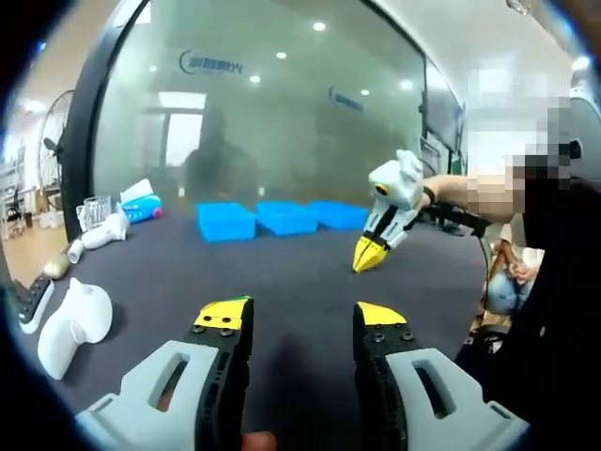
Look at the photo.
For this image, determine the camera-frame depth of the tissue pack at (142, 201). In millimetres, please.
About 407 millimetres
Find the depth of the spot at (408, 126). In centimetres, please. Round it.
About 115 centimetres
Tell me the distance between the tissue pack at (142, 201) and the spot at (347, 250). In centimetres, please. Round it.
About 55 centimetres
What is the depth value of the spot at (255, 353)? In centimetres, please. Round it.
About 14 centimetres
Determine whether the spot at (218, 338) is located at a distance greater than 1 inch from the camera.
Yes
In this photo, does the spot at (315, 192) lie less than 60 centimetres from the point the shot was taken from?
No
